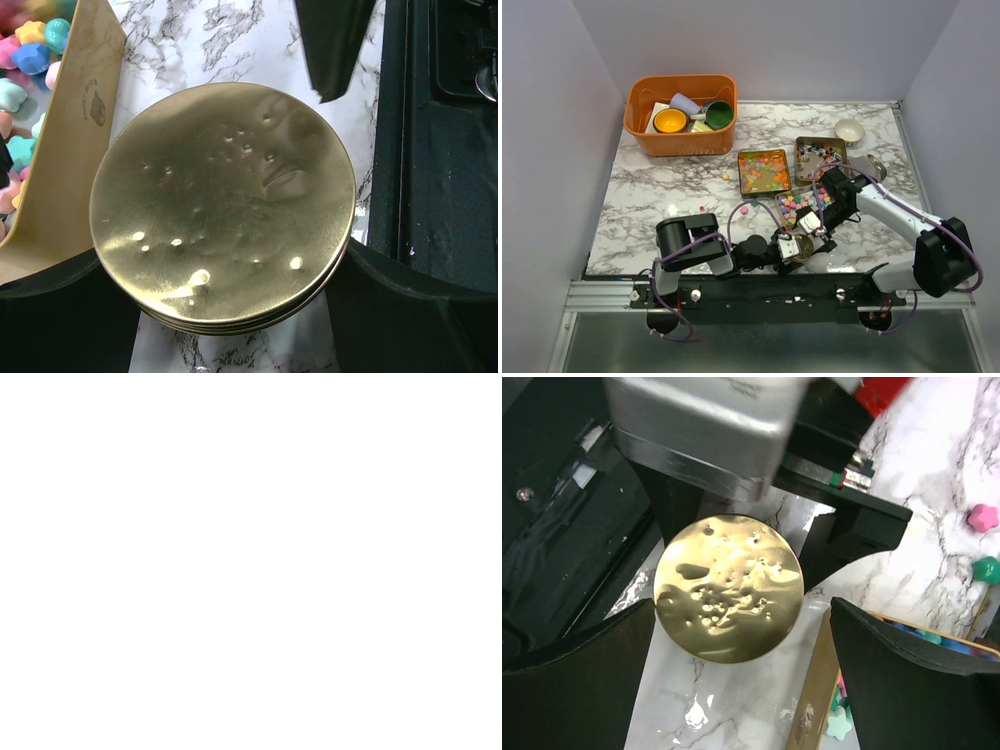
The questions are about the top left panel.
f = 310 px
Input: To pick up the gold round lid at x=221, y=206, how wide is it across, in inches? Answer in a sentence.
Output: To fit around the gold round lid at x=221, y=206, the fingers should spread 3.1 in.
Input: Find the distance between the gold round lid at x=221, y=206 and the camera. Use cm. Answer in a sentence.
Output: The gold round lid at x=221, y=206 has a depth from the camera of 8.9 cm.
